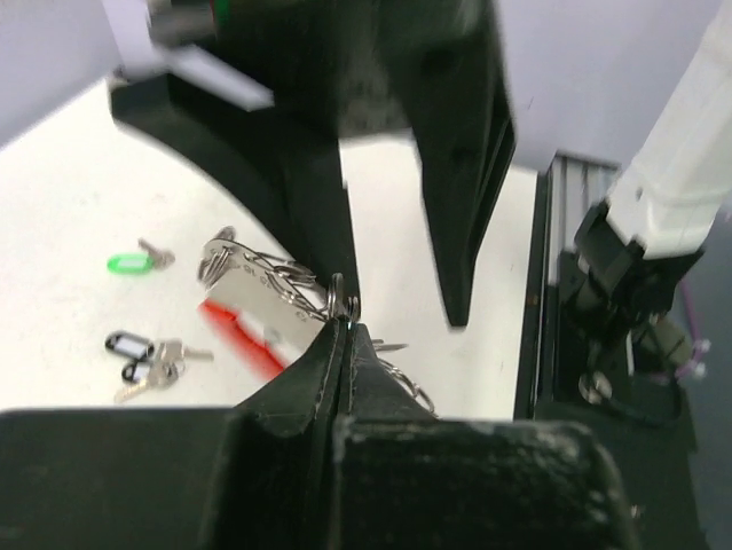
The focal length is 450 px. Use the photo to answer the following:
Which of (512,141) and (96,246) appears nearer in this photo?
(512,141)

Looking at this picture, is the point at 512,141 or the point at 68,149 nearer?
the point at 512,141

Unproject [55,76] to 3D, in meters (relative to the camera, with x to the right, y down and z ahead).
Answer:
(-0.460, -0.295, 0.660)

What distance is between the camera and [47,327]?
428 mm

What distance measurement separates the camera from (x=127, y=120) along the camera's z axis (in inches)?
4.51

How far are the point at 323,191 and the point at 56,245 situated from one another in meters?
0.461

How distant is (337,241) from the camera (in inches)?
7.07

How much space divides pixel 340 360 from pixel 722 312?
1.849 ft

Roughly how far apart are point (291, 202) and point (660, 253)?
31.5 centimetres

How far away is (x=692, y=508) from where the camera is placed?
14.24 inches

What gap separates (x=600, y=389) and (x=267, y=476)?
44.4 cm

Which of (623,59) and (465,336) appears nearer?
(465,336)

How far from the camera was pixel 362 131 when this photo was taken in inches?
6.63

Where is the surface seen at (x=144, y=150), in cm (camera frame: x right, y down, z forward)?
(-30.3, -17.0, 61.3)

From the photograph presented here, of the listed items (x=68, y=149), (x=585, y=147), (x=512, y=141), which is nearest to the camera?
(x=512, y=141)

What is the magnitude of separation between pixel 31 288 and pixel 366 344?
18.88 inches

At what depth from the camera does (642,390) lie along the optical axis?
16.75 inches

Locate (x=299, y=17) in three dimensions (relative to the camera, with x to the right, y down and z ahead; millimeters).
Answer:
(-15, -57, 99)

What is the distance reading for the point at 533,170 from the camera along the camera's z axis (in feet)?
2.292

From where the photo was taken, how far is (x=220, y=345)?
42.9 centimetres

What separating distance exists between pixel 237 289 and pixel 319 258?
3.1 cm

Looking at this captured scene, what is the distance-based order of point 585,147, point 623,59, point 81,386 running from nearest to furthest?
point 81,386
point 623,59
point 585,147

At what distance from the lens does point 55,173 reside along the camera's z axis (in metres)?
0.570
